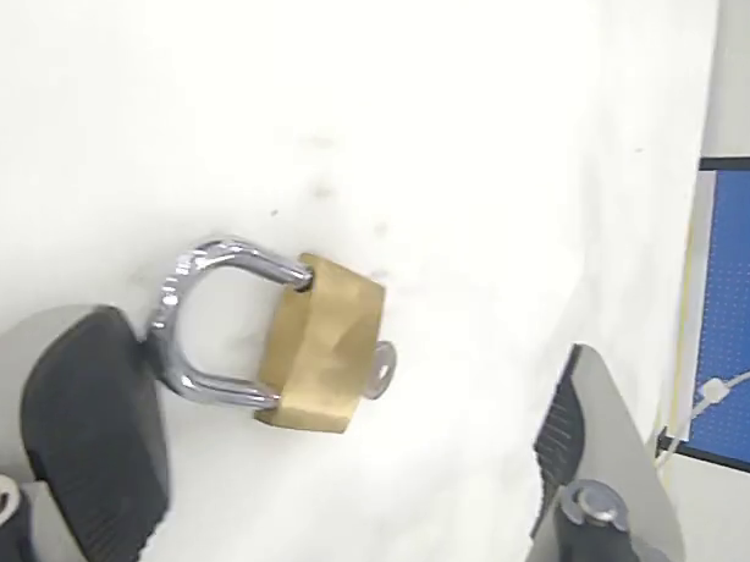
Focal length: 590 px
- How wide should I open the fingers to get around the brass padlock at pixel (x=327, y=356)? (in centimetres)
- Maybe 4.1 centimetres.
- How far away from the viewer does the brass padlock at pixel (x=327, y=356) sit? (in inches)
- Depth: 6.3 inches.
